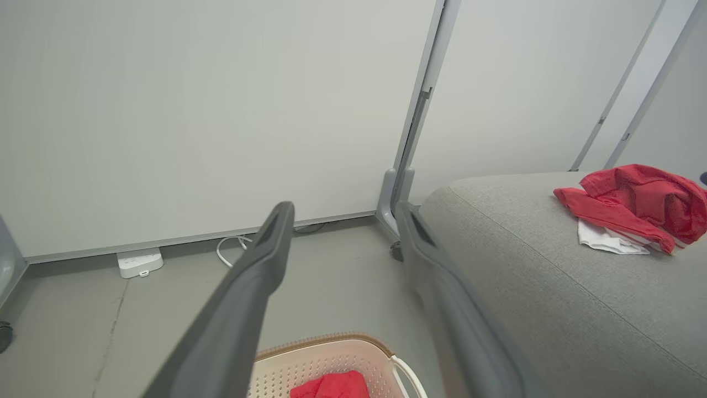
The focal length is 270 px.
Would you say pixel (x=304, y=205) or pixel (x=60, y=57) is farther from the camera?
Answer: pixel (x=304, y=205)
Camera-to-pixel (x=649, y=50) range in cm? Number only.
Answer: 102.3
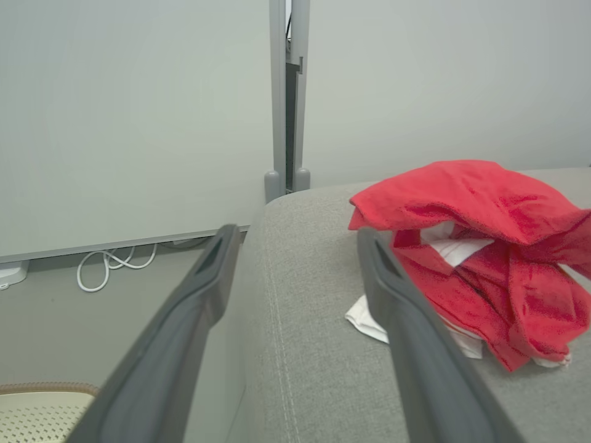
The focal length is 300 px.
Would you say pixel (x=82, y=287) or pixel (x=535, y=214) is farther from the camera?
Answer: pixel (x=82, y=287)
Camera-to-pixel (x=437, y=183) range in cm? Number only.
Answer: 24.9
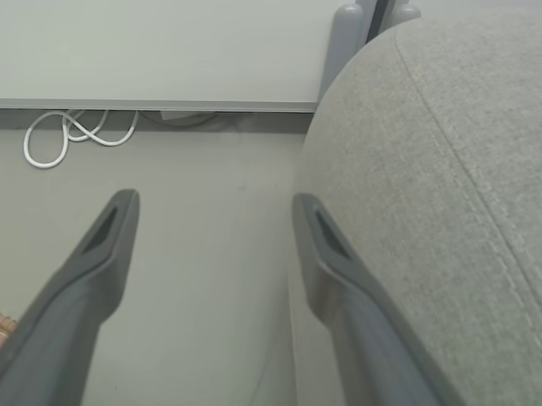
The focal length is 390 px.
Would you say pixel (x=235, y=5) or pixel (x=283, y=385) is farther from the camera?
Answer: pixel (x=235, y=5)
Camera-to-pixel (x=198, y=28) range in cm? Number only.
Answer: 55.2
